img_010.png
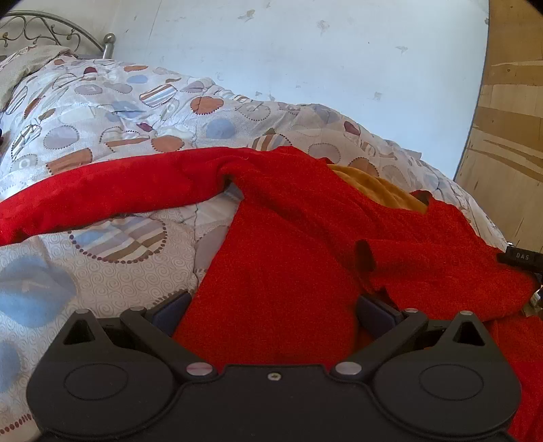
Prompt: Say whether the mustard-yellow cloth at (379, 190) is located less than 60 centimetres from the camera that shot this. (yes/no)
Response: yes

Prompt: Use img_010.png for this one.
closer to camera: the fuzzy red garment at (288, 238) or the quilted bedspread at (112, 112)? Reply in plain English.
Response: Comparing the fuzzy red garment at (288, 238) with the quilted bedspread at (112, 112), the nearer to the camera is the fuzzy red garment.

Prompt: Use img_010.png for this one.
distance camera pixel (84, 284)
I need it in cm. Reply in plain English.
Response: Pixel (84, 284) appears at a camera distance of 11 centimetres.

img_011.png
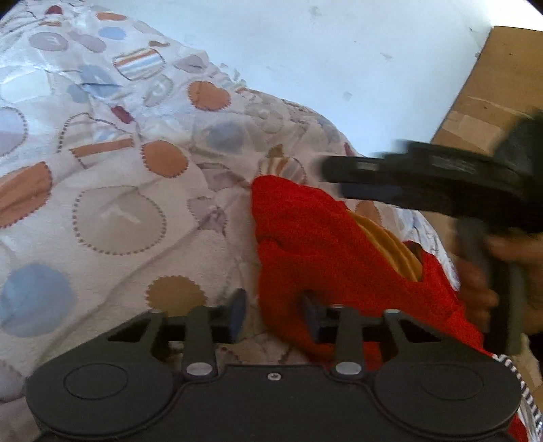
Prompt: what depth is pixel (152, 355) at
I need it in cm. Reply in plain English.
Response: The camera sees pixel (152, 355) at a depth of 6 centimetres.

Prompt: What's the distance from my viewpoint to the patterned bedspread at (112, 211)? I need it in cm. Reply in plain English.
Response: The camera's distance to the patterned bedspread at (112, 211) comes out to 14 centimetres.

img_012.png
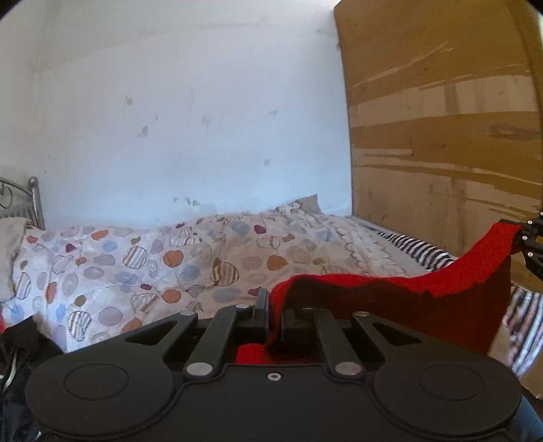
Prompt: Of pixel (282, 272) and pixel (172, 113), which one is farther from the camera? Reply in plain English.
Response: Depth comparison of pixel (172, 113) and pixel (282, 272): the farther is pixel (172, 113).

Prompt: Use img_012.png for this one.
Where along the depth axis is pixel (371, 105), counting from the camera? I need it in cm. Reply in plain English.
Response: The camera's distance to pixel (371, 105) comes out to 129 centimetres.

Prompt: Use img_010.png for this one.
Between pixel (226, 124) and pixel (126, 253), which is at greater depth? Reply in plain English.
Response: Comparing how far pixel (226, 124) and pixel (126, 253) are from the camera, the farther is pixel (226, 124).

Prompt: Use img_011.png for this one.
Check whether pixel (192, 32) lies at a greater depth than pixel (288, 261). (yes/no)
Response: yes

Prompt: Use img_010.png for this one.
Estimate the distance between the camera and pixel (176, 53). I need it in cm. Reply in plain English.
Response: The depth at pixel (176, 53) is 107 centimetres.

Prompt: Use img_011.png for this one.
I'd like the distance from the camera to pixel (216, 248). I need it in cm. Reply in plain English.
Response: Relative to the camera, pixel (216, 248) sits at a depth of 18 centimetres.

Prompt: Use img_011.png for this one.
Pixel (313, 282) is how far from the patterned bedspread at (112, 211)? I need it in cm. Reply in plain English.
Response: The patterned bedspread at (112, 211) and pixel (313, 282) sit about 14 centimetres from each other.

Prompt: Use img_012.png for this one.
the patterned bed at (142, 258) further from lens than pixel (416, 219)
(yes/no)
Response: no

